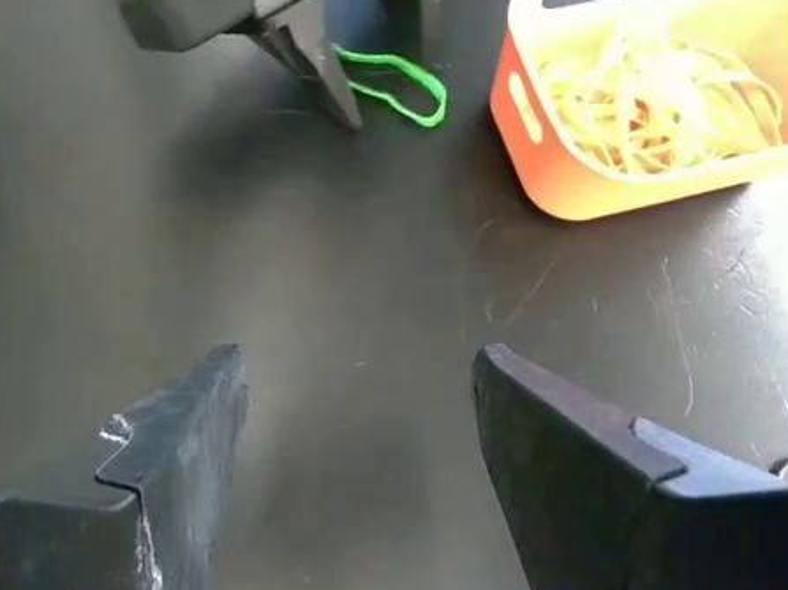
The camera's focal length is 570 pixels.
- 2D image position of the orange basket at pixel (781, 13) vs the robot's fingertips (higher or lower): higher
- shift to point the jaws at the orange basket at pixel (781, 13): 21cm right; 8cm up
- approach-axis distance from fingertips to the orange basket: 20cm
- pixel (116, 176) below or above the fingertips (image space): above
